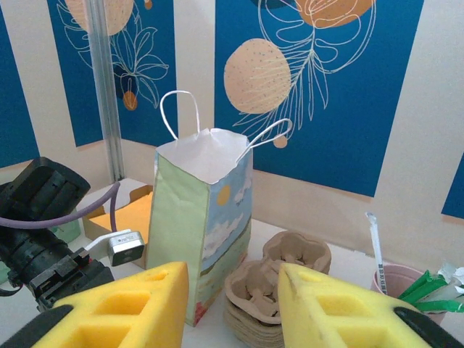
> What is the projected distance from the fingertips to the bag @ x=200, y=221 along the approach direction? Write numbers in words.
two hundred thirty-eight millimetres
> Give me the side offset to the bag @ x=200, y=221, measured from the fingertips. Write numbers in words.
left: forty-three millimetres
